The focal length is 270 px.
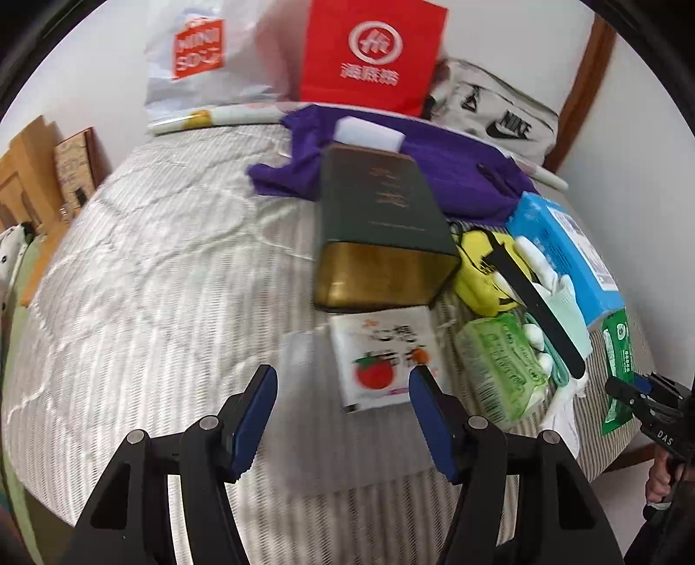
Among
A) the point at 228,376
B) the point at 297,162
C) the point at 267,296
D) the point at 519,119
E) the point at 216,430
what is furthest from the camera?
the point at 519,119

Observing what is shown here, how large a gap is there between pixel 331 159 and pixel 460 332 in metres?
0.149

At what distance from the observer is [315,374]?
149mm

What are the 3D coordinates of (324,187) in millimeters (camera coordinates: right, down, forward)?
(-12, -69, 152)

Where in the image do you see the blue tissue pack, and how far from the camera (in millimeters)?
(565,257), 189 millimeters

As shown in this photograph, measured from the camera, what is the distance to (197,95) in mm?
272

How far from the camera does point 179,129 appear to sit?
303 mm

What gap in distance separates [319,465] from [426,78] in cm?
55.7

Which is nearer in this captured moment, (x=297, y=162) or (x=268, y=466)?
(x=268, y=466)

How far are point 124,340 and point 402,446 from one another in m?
0.190

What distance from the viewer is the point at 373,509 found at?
110 mm

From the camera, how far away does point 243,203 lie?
223mm

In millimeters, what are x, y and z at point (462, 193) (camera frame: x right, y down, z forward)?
(120, -109, 234)

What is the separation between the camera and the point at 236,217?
21.2 centimetres

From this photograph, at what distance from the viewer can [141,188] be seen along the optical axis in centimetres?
22.5

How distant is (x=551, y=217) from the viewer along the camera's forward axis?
0.207 meters

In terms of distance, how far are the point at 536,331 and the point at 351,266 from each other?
148mm
